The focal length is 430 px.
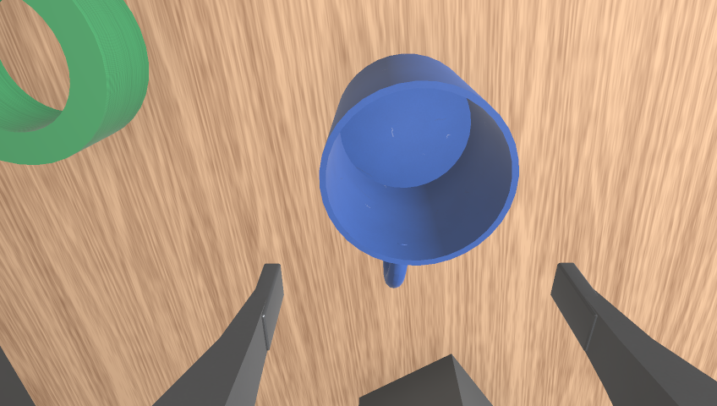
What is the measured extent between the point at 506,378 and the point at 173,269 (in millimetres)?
293

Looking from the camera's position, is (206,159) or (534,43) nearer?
(534,43)

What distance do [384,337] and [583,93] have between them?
9.19 inches

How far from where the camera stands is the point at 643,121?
278mm

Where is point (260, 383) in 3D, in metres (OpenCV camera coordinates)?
(-0.087, 0.161, 0.388)

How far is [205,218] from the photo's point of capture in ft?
1.043

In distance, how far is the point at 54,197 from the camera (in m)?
0.314

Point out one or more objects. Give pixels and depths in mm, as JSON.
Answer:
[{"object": "mug", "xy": [416, 165], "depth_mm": 291}]

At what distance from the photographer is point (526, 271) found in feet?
1.078

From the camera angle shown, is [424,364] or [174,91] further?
[424,364]

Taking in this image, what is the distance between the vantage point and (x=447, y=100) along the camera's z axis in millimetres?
272

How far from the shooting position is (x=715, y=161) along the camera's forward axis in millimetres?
288

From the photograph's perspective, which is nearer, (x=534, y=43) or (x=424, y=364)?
(x=534, y=43)

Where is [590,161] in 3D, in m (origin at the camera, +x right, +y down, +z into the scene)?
(0.155, -0.027, 0.290)

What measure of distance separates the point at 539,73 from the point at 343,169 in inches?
5.28

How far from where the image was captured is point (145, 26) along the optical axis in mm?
263

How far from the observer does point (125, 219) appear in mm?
320

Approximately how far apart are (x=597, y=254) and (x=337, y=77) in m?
0.227
